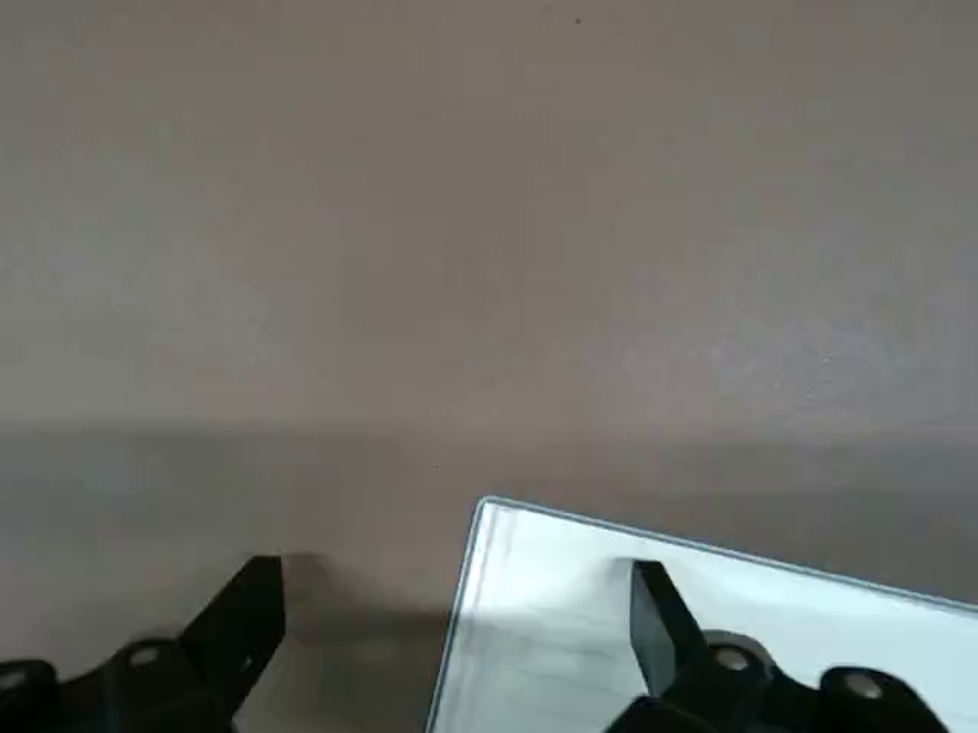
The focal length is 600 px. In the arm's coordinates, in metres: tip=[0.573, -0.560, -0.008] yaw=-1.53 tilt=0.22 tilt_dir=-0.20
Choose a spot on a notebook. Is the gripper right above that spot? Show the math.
Notebook: pixel (538, 660)
Going straight down, the gripper lands at: (460, 567)
Gap right in the picture ≈ 0.019 m
Gap up in the picture ≈ -0.020 m
Picture right, in the arm's axes = (cos(yaw), sin(yaw)) = (cos(-1.53), sin(-1.53)) = (0.041, -0.999)
Picture up, in the arm's axes = (-sin(yaw), cos(yaw)) = (0.999, 0.041)
Move = gap right × picture right + gap up × picture up = 0.019 × (0.041, -0.999) + (-0.020) × (0.999, 0.041) = (-0.019, -0.020) m
Goal = tip + move = (0.573, -0.560) + (-0.019, -0.020) = (0.554, -0.580) m
Distance to move = √((-0.019)² + (-0.020)²) = 0.028 m
Lined up (within 0.02 m)? 0.028 ≥ 0.02, so no
